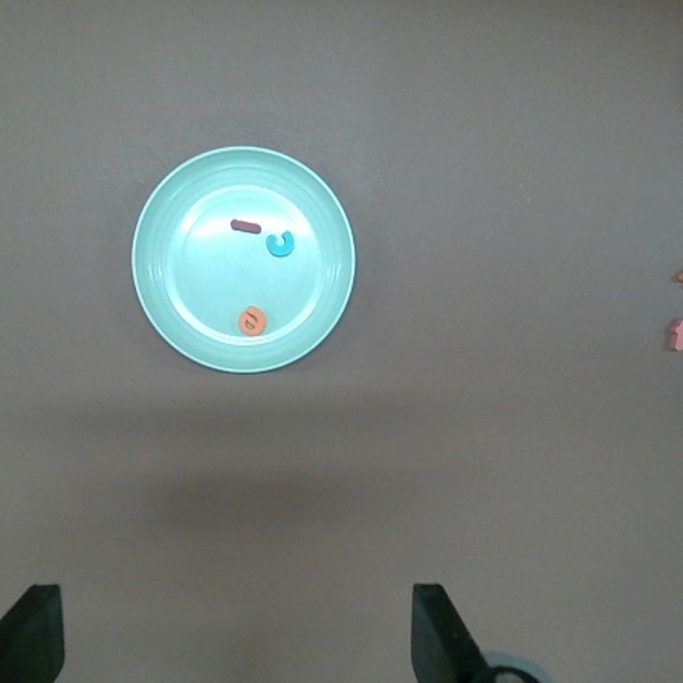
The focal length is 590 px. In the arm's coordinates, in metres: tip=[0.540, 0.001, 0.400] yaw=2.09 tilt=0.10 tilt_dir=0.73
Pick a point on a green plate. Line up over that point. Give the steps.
Green plate: at (202, 271)
Where the gripper would land: (256, 363)
Offset right in the image ≈ -0.048 m
Offset up in the image ≈ 0.084 m
Image right, in the arm's axes = (cos(yaw), sin(yaw)) = (cos(2.09), sin(2.09)) = (-0.496, 0.868)
Image up, in the arm's axes = (-sin(yaw), cos(yaw)) = (-0.868, -0.496)
Move = offset right × image right + offset up × image up = -0.048 × (-0.496, 0.868) + 0.084 × (-0.868, -0.496) = (-0.049, -0.083) m
Target = tip + move = (0.540, 0.001) + (-0.049, -0.083) = (0.491, -0.082) m
Length of the move = √((-0.049)² + (-0.083)²) = 0.096 m
Lined up to begin with (within 0.02 m)? 0.096 ≥ 0.02, so no
